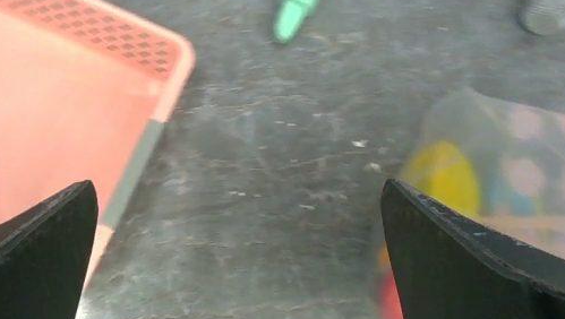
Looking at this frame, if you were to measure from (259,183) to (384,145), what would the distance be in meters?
0.12

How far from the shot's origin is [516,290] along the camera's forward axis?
80 millimetres

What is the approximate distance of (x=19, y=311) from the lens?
95mm

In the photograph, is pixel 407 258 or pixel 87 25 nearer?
pixel 407 258

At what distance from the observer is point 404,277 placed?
0.13 meters

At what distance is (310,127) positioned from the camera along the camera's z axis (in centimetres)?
44.5

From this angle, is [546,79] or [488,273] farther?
[546,79]

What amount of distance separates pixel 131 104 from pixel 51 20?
0.310ft

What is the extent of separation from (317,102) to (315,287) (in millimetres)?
163

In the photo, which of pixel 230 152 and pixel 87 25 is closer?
pixel 87 25

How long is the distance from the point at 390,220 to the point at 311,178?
0.954 ft

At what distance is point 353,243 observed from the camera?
1.418ft

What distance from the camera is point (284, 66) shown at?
45.1 centimetres

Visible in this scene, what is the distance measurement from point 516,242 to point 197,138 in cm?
34.2

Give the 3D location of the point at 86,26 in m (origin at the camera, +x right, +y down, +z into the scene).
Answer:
(-0.155, -0.105, 0.372)

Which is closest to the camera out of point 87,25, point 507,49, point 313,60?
point 87,25

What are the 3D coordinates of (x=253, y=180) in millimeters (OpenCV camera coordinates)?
(-26, 18, 423)

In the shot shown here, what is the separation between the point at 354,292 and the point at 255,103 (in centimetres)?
18.4

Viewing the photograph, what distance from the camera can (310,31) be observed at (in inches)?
18.29

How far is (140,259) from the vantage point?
39.0 cm

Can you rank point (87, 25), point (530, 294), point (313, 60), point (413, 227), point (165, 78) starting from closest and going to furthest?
point (530, 294)
point (413, 227)
point (87, 25)
point (165, 78)
point (313, 60)

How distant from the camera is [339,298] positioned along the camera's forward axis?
1.378ft

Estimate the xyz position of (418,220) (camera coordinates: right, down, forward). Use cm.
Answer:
(3.3, 1.5, 12.2)
